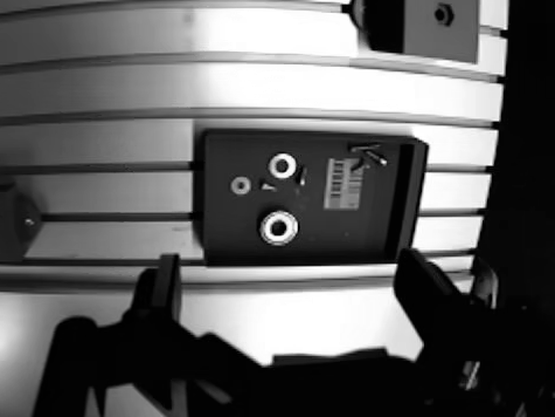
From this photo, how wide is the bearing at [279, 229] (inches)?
1.5 inches

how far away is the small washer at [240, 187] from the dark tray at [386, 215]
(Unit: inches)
6.0 inches

